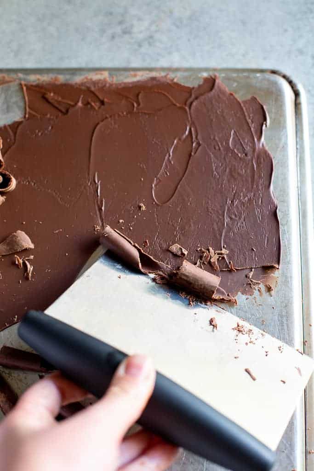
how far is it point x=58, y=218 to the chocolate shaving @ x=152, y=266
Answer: 7.3 cm
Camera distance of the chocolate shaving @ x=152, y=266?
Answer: 43.7 cm
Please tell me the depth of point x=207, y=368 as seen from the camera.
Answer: 39.0 cm
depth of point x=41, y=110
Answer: 50.8 cm
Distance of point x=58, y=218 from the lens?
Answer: 46.0 cm
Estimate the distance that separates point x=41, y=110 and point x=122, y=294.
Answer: 16.7 cm
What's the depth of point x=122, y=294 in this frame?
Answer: 41.9 cm
